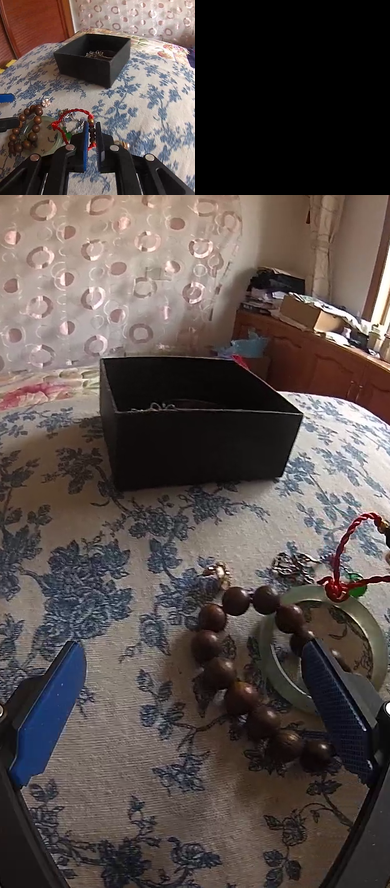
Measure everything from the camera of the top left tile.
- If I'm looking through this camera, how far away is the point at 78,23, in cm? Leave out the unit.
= 196.4
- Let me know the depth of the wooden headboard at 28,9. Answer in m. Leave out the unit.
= 0.634
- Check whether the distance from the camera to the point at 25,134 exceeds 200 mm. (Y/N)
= N
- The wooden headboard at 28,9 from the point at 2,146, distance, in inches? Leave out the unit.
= 43.0
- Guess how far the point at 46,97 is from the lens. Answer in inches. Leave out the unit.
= 8.1
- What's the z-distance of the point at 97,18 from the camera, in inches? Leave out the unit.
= 69.3
